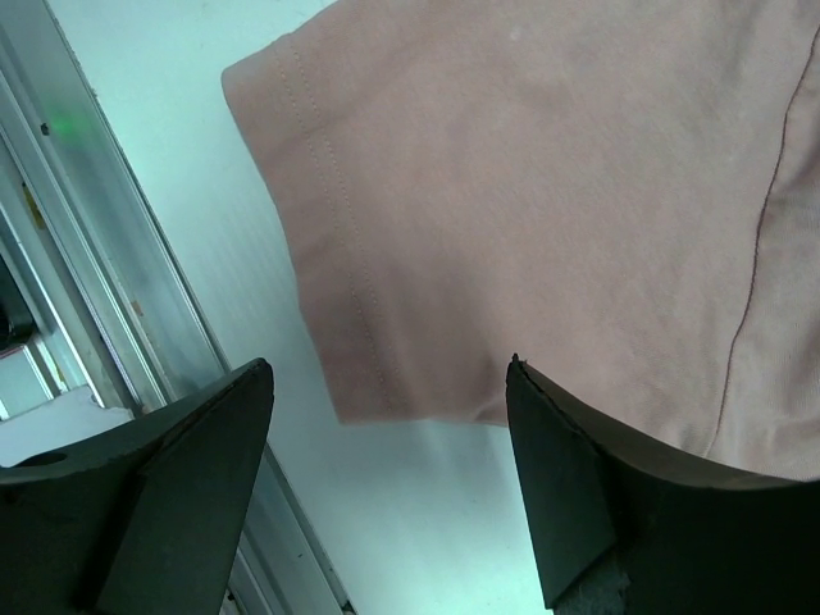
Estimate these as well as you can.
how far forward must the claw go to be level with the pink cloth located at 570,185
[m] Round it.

0.06 m

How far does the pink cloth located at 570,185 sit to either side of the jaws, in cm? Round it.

6 cm right

